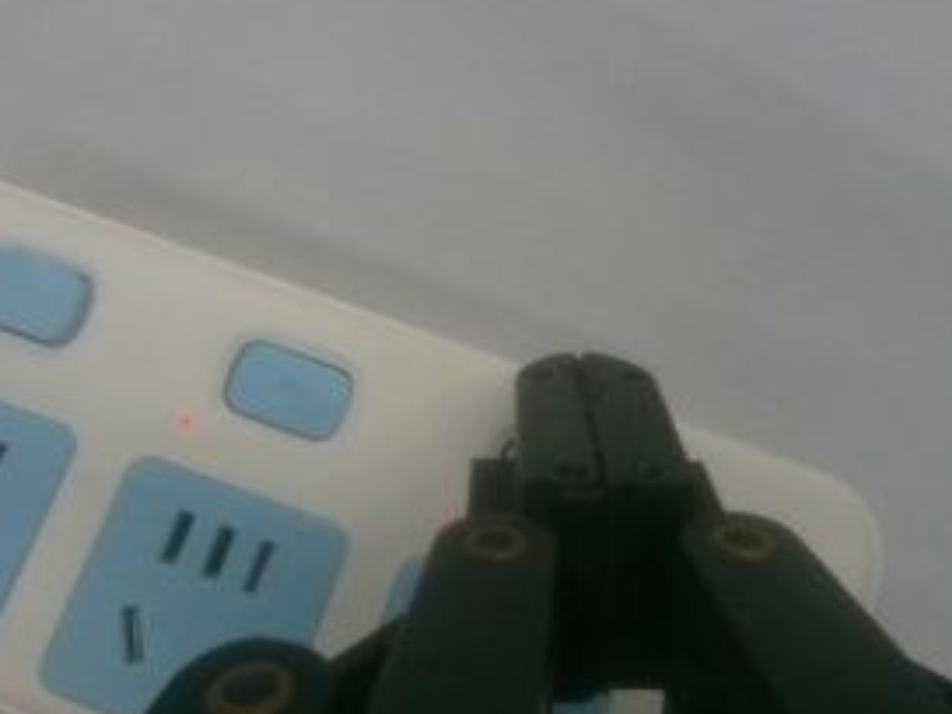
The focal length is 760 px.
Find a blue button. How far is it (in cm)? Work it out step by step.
Location: (22, 292)
Edges: (11, 332), (41, 257)
Size in pixels = sqrt((41 - 11)**2 + (332 - 257)**2) = 81 px
Actual size ~ 1.2 cm
Depth = focal length * actual size / size in pixels = 760 * 1.2 / 81 = 11.3 cm
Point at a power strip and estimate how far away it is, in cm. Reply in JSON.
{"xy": [120, 453], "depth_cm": 11.0}
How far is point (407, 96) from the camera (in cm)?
15.4
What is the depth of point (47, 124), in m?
0.149
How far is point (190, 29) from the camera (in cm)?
15.4
